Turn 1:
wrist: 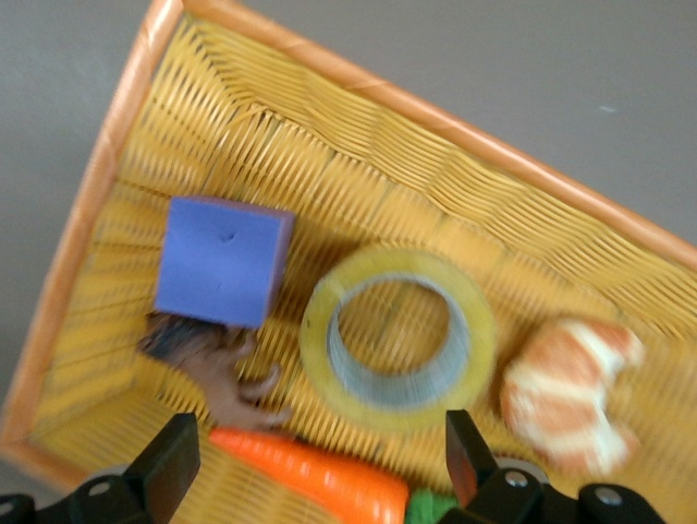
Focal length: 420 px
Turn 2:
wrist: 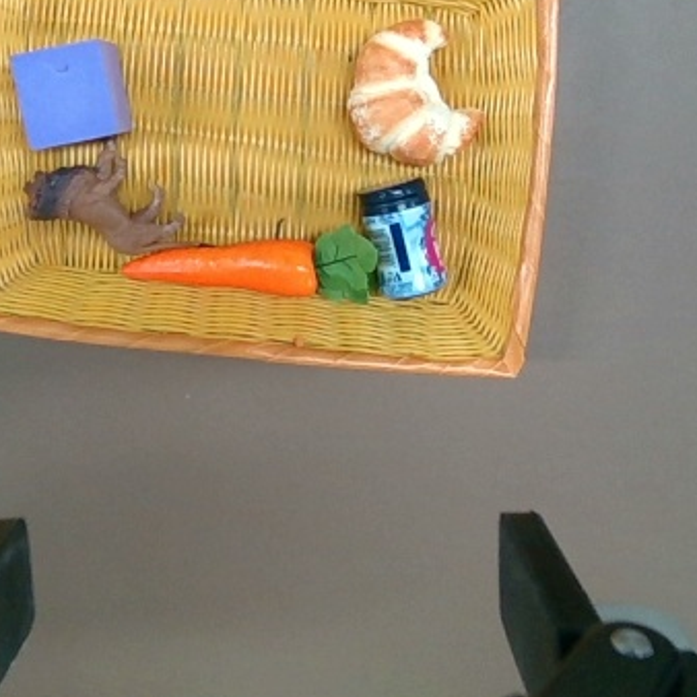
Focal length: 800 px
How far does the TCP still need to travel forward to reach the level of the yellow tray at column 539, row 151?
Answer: 37.3 cm
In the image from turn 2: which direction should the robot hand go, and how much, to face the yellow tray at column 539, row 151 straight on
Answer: Right by 15.9 cm, then up by 7.3 cm
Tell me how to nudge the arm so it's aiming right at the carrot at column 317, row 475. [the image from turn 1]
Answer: Left by 1.1 cm, then down by 9.3 cm
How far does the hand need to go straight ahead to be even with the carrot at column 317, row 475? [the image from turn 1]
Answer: 10.5 cm
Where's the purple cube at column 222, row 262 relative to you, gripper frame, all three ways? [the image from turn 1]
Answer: Left by 5.7 cm, then up by 5.3 cm, then forward by 6.7 cm
